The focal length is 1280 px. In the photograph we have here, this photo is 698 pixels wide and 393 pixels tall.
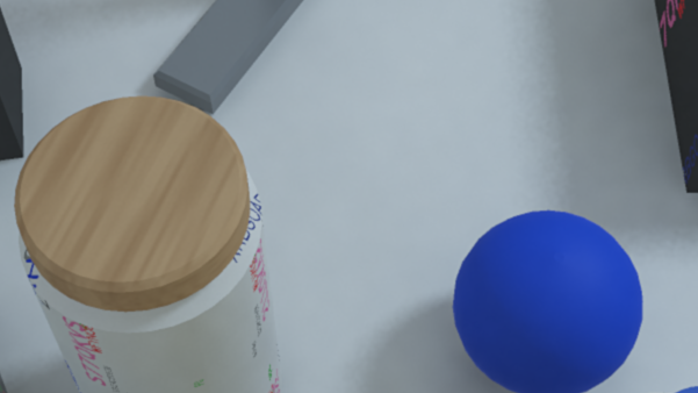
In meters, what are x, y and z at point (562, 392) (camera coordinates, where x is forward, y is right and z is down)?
(0.442, 0.073, 0.067)

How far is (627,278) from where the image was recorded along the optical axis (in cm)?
43.7

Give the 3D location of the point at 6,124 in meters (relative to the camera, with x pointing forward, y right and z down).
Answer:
(0.513, -0.138, -0.029)

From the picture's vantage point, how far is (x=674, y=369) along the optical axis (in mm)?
480

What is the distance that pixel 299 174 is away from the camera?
1.733 feet

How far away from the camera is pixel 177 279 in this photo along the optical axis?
33.7 centimetres

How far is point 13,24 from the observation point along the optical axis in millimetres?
573

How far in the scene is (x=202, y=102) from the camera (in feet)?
1.771

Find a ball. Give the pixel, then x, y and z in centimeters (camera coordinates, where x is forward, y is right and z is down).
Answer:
[547,305], at (42.4, 6.6, 3.6)

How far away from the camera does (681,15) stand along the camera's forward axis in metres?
0.529

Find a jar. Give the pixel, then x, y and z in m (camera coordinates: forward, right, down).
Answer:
[156,284], at (0.336, -0.051, 0.023)

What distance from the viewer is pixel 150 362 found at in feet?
1.197
